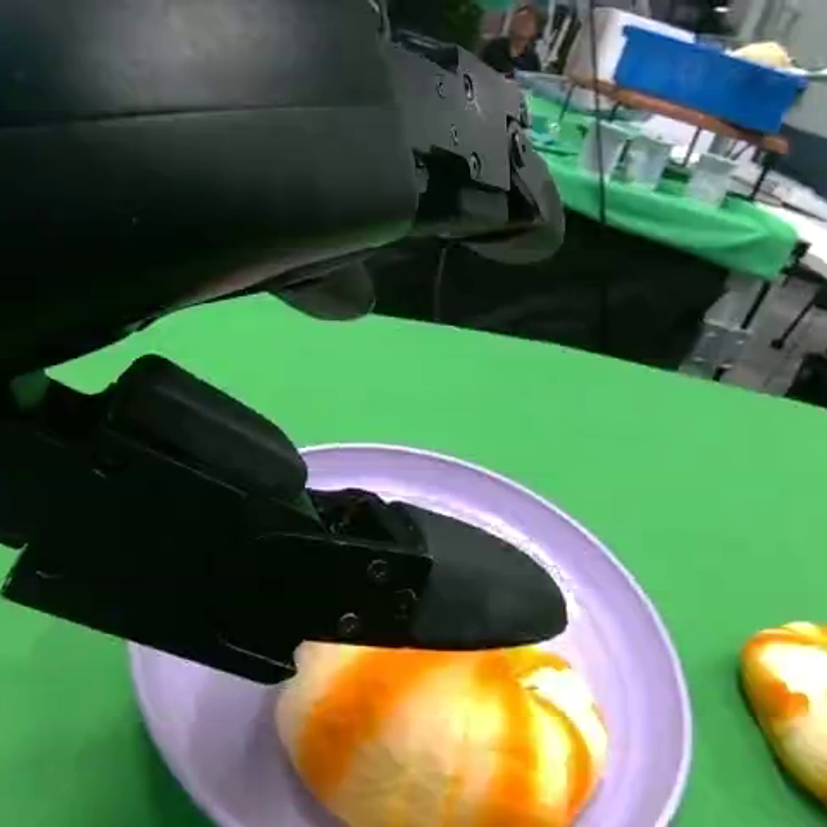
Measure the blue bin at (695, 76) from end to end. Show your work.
True span ≈ 23.0 cm
Edge pixels: (622, 52), (788, 108)
Apparent span = √((788 - 622)² + (108 - 52)²) = 175 px
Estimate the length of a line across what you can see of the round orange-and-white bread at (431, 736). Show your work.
True span ≈ 9.9 cm
Edge pixels: (279, 733), (604, 741)
Apparent span = √((604 - 279)² + (741 - 733)²) = 325 px
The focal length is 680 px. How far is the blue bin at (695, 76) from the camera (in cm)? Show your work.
Depth = focal length × true span / apparent span = 680 × 23.0 / 175 = 89.4 cm
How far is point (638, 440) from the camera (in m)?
0.448
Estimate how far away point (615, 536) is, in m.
0.350
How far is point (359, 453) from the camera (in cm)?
32.0
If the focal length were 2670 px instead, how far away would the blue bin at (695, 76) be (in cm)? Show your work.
Depth = focal length × true span / apparent span = 2670 × 23.0 / 175 = 350.9 cm
